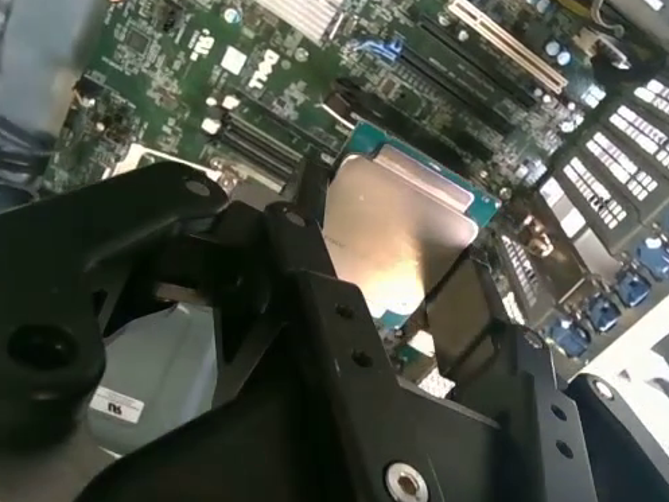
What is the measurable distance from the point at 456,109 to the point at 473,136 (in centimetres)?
2.1

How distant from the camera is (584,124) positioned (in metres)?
0.334

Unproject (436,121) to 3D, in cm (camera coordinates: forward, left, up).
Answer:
(34.1, -6.7, 8.4)

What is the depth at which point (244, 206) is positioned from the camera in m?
0.117

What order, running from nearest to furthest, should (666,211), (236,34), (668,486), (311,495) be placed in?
1. (311,495)
2. (668,486)
3. (666,211)
4. (236,34)

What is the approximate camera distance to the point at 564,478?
0.074 m

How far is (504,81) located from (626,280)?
13.9 centimetres

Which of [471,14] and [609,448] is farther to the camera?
[471,14]

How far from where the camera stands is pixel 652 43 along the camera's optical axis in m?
0.255

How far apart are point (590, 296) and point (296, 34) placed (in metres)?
0.226

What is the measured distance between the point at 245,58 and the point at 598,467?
300 mm

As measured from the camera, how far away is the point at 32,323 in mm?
66

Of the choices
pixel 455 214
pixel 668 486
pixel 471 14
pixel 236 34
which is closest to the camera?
pixel 668 486

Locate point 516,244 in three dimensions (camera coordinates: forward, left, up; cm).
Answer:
(34.6, -12.1, 0.5)

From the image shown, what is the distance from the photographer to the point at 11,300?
67 millimetres

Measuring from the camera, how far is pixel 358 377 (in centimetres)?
7.4

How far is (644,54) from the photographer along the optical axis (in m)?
0.265

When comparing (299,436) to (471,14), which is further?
(471,14)

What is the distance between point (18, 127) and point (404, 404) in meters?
0.397

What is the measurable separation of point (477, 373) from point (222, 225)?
2.48 inches

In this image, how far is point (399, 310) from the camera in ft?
0.507

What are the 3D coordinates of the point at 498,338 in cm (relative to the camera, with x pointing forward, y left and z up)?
(11.8, -3.7, -2.0)
